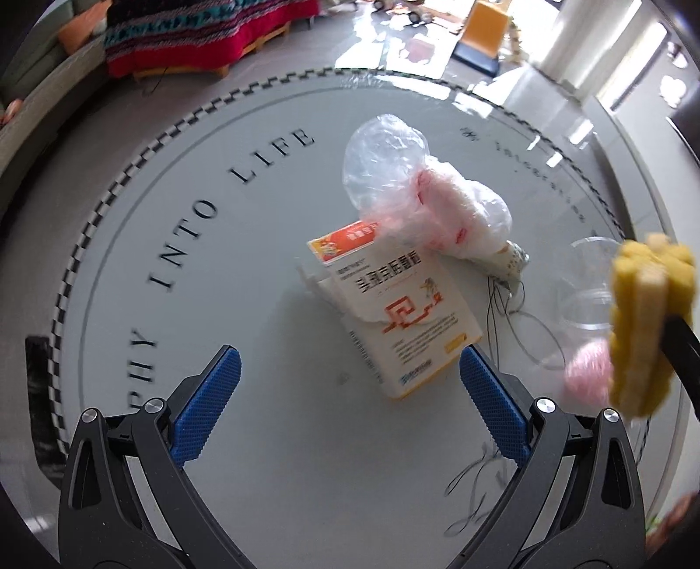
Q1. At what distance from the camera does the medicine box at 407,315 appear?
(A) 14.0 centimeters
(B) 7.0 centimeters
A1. A

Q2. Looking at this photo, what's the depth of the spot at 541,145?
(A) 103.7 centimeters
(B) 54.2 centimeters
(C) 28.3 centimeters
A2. C

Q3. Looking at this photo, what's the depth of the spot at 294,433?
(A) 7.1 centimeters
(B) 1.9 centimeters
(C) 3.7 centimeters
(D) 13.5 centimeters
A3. D

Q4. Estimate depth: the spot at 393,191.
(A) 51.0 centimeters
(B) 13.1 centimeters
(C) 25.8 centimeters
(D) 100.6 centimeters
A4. B

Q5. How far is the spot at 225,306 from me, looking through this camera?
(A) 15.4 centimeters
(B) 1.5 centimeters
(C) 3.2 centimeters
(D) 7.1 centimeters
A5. A

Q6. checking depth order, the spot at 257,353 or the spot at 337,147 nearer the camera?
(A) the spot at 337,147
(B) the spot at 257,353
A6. B

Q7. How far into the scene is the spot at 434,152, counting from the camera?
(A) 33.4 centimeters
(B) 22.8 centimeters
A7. B

